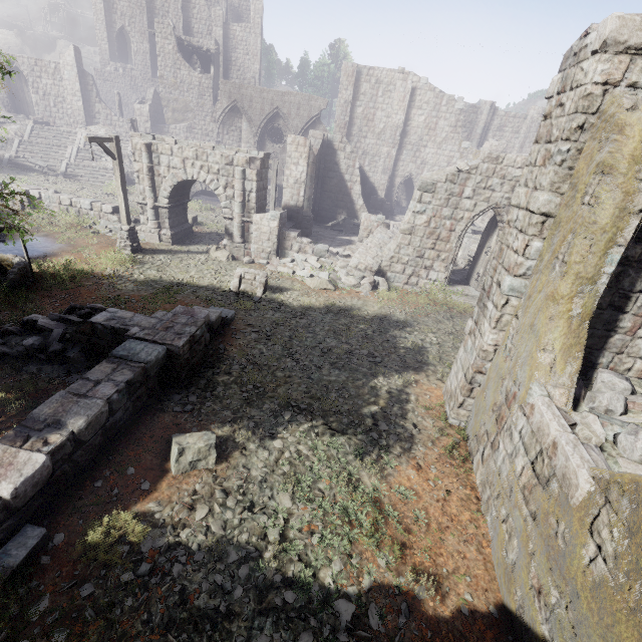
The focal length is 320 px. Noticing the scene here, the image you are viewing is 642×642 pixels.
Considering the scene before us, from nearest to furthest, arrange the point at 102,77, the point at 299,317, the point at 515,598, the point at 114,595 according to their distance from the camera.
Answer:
the point at 114,595, the point at 515,598, the point at 299,317, the point at 102,77

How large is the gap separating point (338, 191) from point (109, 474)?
2290 centimetres

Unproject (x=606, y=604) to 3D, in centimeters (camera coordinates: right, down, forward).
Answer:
(254, 252, 285)

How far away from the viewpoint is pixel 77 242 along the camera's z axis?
1495cm

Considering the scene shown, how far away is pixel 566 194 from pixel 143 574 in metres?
8.19

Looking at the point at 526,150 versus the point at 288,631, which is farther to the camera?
the point at 526,150

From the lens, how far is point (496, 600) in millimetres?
4383

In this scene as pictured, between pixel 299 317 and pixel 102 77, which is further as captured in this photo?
pixel 102 77

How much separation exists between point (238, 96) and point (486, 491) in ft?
119

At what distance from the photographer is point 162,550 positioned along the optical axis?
439 centimetres

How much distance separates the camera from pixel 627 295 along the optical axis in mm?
5824

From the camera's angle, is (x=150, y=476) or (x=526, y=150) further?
(x=526, y=150)

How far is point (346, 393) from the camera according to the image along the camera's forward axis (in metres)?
7.91

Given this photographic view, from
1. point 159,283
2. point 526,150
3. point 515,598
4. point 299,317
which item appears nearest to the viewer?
point 515,598

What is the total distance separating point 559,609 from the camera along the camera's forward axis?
3443 millimetres

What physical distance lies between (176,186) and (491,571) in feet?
59.0

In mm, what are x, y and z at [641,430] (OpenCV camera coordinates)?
(4637, 1589, 4645)

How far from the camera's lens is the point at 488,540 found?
5.12 metres

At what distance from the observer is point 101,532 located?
4391 millimetres

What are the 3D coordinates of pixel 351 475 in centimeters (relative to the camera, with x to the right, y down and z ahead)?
(55, 281, 582)

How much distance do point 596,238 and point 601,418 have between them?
275cm

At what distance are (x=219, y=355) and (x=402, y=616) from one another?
660 cm

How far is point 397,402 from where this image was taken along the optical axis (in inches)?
311
